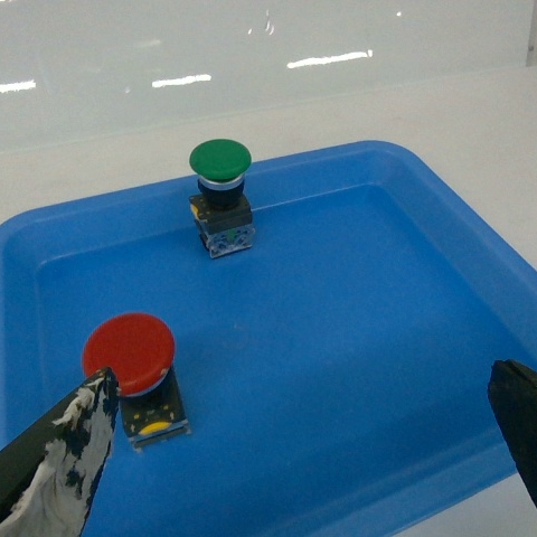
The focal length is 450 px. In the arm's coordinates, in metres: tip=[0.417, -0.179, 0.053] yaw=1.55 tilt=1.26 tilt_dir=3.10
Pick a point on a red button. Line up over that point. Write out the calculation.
Red button: at (132, 344)
Where the gripper would land: (266, 533)
Offset right in the picture ≈ -0.059 m
Offset up in the picture ≈ 0.056 m
Picture right, in the arm's axes = (cos(yaw), sin(yaw)) = (cos(1.55), sin(1.55)) = (0.021, 1.000)
Picture up, in the arm's axes = (-sin(yaw), cos(yaw)) = (-1.000, 0.021)
Move = offset right × picture right + offset up × picture up = -0.059 × (0.021, 1.000) + 0.056 × (-1.000, 0.021) = (-0.057, -0.058) m
New position = tip + move = (0.417, -0.179) + (-0.057, -0.058) = (0.360, -0.237) m
Length of the move = √((-0.057)² + (-0.058)²) = 0.081 m
Lined up to begin with (within 0.02 m)? 0.081 ≥ 0.02, so no
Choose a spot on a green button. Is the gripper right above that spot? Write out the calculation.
Green button: at (219, 161)
Where the gripper would land: (266, 533)
Offset right in the picture ≈ -0.030 m
Offset up in the picture ≈ 0.185 m
Picture right, in the arm's axes = (cos(yaw), sin(yaw)) = (cos(1.55), sin(1.55)) = (0.021, 1.000)
Picture up, in the arm's axes = (-sin(yaw), cos(yaw)) = (-1.000, 0.021)
Move = offset right × picture right + offset up × picture up = -0.030 × (0.021, 1.000) + 0.185 × (-1.000, 0.021) = (-0.186, -0.026) m
New position = tip + move = (0.417, -0.179) + (-0.186, -0.026) = (0.231, -0.205) m
Length of the move = √((-0.186)² + (-0.026)²) = 0.188 m
Lined up (within 0.02 m)? 0.188 ≥ 0.02, so no
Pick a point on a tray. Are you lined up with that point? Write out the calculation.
Tray: at (339, 344)
Where the gripper would land: (266, 533)
Offset right in the picture ≈ 0.047 m
Offset up in the picture ≈ 0.105 m
Picture right, in the arm's axes = (cos(yaw), sin(yaw)) = (cos(1.55), sin(1.55)) = (0.021, 1.000)
Picture up, in the arm's axes = (-sin(yaw), cos(yaw)) = (-1.000, 0.021)
Move = offset right × picture right + offset up × picture up = 0.047 × (0.021, 1.000) + 0.105 × (-1.000, 0.021) = (-0.104, 0.049) m
New position = tip + move = (0.417, -0.179) + (-0.104, 0.049) = (0.313, -0.130) m
Length of the move = √((-0.104)² + 0.049²) = 0.115 m
Lined up (within 0.02 m)? 0.115 ≥ 0.02, so no
